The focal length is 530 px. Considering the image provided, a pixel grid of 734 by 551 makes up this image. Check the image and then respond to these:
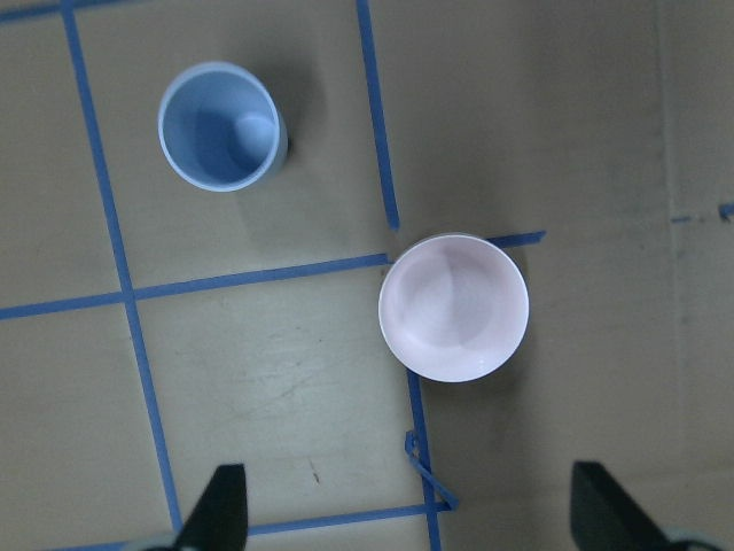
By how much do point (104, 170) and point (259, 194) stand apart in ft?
0.419

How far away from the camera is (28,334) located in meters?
0.455

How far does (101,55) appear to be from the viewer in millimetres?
419

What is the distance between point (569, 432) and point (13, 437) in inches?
19.42

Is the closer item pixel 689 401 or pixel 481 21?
pixel 481 21

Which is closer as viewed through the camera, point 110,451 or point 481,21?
point 481,21

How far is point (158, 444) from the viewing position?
1.543 ft

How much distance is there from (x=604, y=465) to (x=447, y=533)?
154 mm

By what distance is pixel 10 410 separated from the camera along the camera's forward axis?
0.465 metres

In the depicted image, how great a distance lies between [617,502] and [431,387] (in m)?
0.342

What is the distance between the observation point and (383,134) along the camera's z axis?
1.405 ft

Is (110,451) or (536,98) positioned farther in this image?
(110,451)

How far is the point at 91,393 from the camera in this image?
1.519ft

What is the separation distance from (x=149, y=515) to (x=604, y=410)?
0.418 m

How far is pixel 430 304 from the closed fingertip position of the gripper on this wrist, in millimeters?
289

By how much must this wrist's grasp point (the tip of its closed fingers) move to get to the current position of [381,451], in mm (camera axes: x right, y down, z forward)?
(-4, 98, 310)

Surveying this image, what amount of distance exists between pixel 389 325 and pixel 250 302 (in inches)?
4.71

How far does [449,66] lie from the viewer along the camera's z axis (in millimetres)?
420

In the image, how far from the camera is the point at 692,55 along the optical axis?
0.417 metres

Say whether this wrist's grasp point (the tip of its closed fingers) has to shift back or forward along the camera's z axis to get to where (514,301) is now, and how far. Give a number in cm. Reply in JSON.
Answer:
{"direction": "forward", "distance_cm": 26.6}

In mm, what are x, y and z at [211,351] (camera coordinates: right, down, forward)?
(-138, 66, 457)

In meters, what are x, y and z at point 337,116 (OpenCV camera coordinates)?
(-0.028, -0.127, 0.426)

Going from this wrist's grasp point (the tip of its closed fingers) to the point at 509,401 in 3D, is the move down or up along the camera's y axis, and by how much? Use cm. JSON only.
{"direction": "down", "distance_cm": 5.2}

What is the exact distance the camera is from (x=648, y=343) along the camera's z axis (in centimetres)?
45.5

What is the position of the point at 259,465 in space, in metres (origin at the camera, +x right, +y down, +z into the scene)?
(-0.100, 0.170, 0.473)
